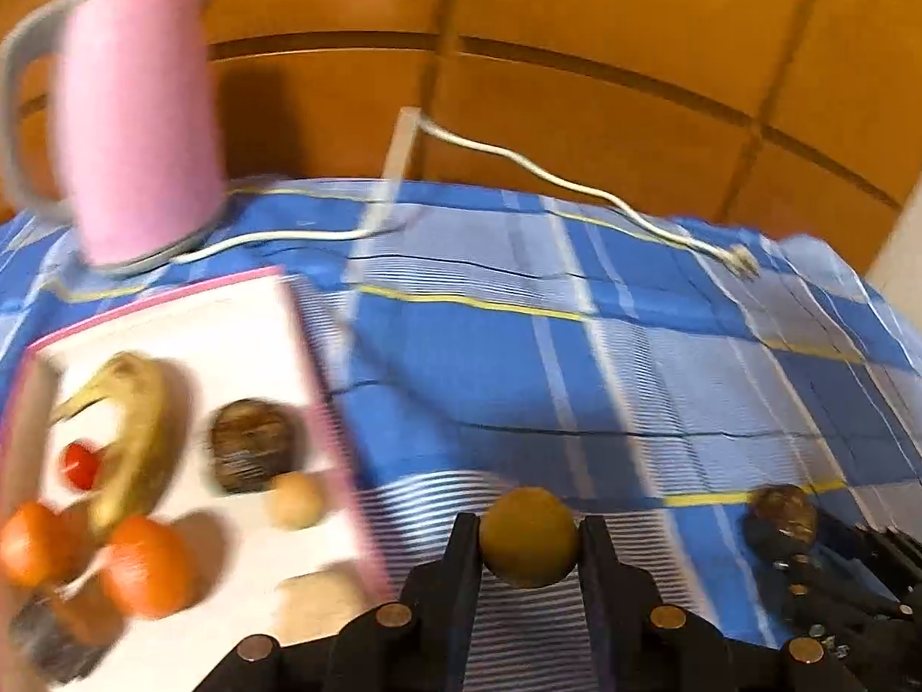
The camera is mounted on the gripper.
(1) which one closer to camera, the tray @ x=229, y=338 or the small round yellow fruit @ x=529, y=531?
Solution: The small round yellow fruit
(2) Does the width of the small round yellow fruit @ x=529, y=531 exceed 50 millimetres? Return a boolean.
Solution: False
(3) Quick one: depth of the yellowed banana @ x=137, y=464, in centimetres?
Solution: About 14.4 centimetres
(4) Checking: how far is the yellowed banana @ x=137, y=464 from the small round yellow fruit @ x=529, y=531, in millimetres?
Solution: About 172 millimetres
